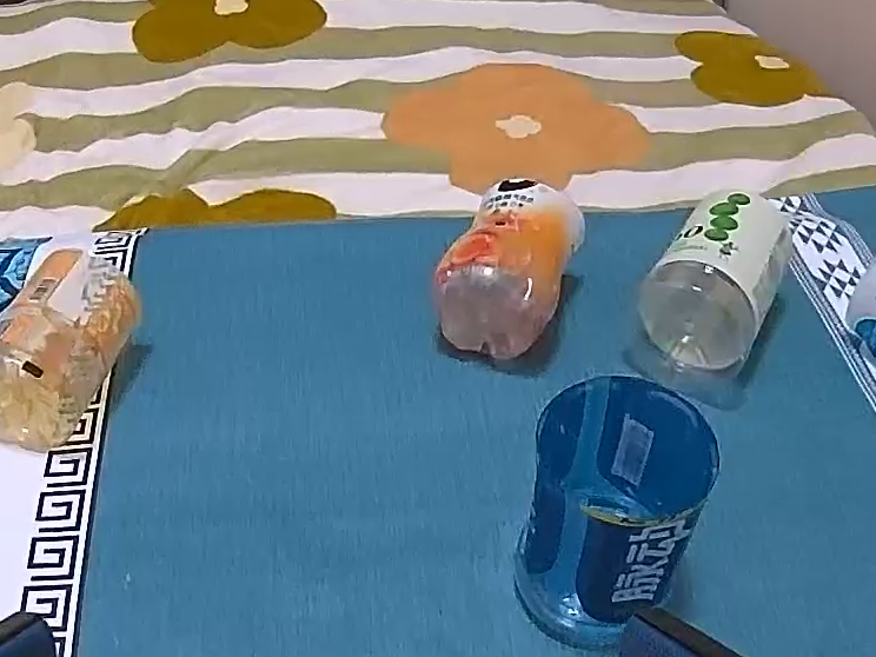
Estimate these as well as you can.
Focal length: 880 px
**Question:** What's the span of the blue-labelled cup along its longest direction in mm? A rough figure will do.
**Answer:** 101

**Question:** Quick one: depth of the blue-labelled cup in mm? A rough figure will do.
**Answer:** 325

